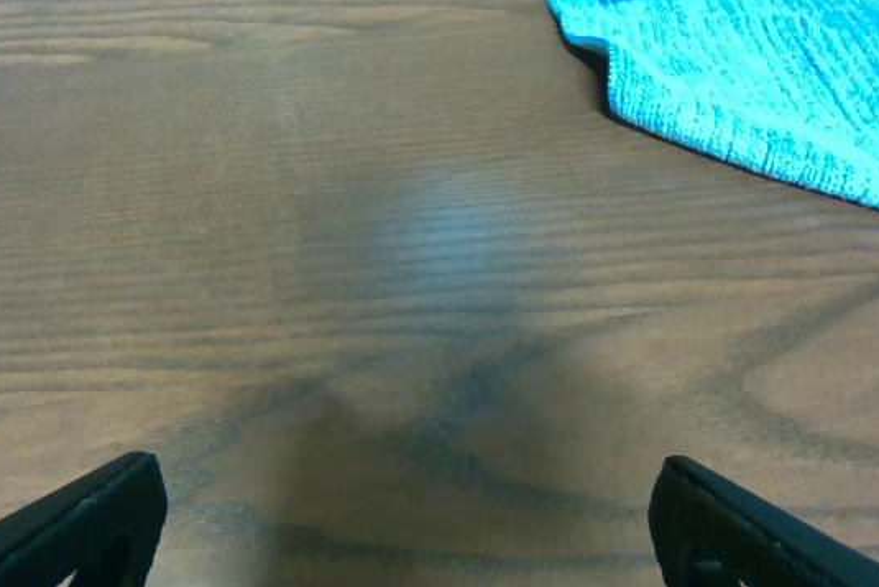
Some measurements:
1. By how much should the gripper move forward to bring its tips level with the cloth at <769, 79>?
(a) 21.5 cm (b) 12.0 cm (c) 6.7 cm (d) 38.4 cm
a
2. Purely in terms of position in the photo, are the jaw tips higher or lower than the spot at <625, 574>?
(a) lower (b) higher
b
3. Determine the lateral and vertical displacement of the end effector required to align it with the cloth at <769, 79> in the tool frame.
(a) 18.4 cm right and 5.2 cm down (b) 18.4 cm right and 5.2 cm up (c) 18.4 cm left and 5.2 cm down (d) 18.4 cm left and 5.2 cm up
b
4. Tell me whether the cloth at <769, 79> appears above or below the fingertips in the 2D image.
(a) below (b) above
b
